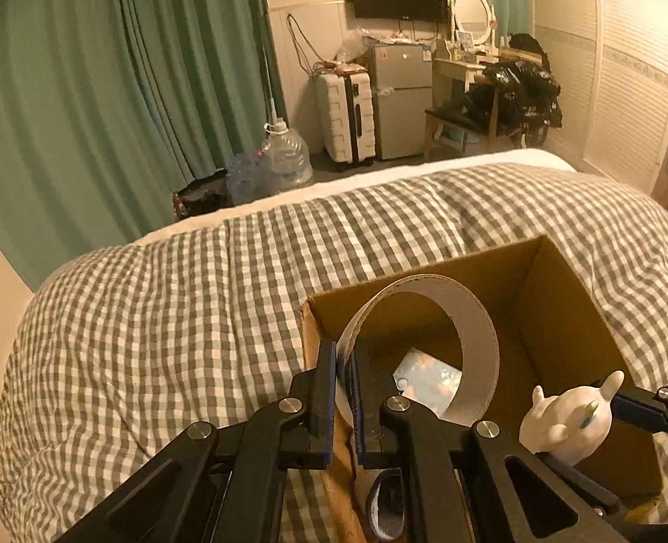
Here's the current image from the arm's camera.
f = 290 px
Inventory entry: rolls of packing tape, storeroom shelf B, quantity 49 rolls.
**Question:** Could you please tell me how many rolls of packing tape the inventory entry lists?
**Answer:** 49 rolls

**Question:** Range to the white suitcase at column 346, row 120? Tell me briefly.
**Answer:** The camera is separated from the white suitcase at column 346, row 120 by 158.9 cm.

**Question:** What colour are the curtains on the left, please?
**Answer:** Green

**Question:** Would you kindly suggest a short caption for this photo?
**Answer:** Robot grippers working over a bed

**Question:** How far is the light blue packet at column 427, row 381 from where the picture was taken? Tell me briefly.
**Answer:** The light blue packet at column 427, row 381 lies at roughly 20.9 cm from the camera.

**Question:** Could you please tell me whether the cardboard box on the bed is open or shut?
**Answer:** The cardboard box is open.

